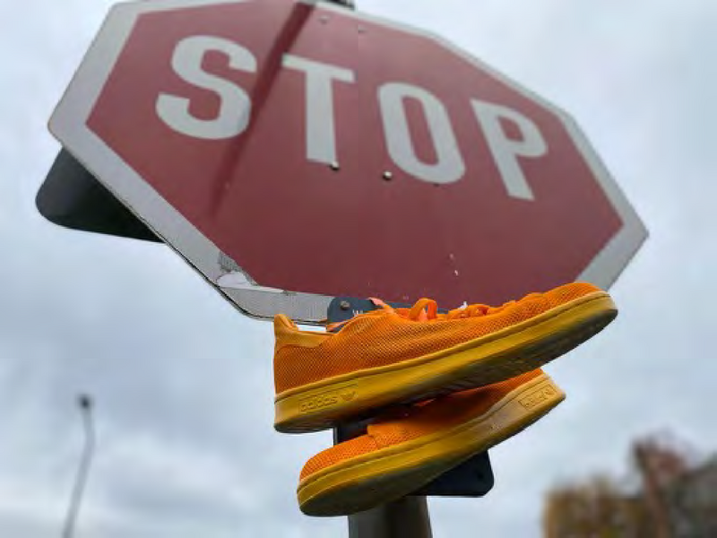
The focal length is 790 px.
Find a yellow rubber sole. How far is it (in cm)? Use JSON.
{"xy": [444, 367], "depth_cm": 60.4}
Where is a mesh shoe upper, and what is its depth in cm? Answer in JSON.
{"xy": [398, 336], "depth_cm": 63.9}
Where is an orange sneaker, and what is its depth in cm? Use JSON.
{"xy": [422, 353], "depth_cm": 62.4}
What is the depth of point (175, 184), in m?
0.74
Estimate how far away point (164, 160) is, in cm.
75.3
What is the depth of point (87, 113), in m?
0.74
